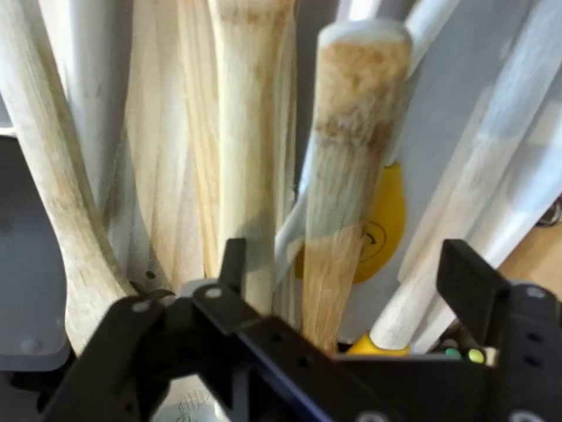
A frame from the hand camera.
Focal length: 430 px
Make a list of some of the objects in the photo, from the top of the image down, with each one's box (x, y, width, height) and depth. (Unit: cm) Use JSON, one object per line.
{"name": "wooden handle", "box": [210, 0, 84, 313], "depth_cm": 13.1}
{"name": "wooden board", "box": [124, 1, 80, 290], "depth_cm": 19.8}
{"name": "wooden handle", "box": [303, 21, 108, 331], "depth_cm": 11.5}
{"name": "yellow plastic tool", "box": [295, 162, 110, 121], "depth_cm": 22.4}

